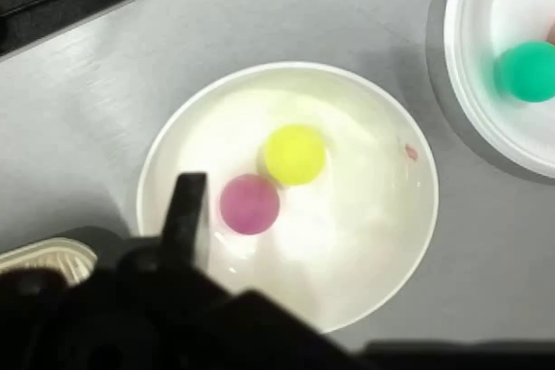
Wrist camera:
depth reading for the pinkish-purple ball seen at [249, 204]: 42.9 cm
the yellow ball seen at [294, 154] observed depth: 41.2 cm
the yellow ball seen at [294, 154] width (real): 4.0 cm
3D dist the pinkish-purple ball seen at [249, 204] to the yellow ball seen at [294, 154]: 4.7 cm
